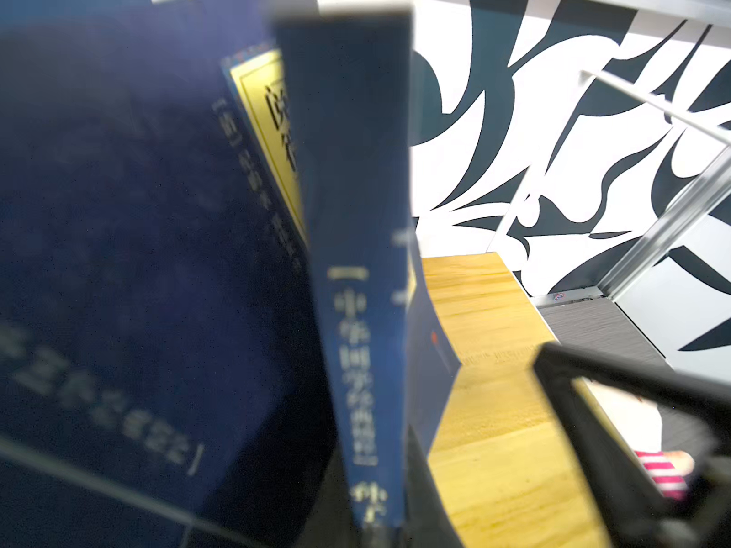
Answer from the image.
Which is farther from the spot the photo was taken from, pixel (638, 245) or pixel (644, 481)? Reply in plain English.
Pixel (638, 245) is further away.
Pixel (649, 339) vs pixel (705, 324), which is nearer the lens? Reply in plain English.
Pixel (705, 324).
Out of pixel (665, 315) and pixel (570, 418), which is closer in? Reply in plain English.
That would be pixel (570, 418).
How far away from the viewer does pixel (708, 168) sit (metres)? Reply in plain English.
0.454 m.
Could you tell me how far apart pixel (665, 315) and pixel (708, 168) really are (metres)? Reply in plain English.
I'd say 0.248 m.
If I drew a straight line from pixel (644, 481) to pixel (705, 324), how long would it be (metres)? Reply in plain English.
approx 0.618 m
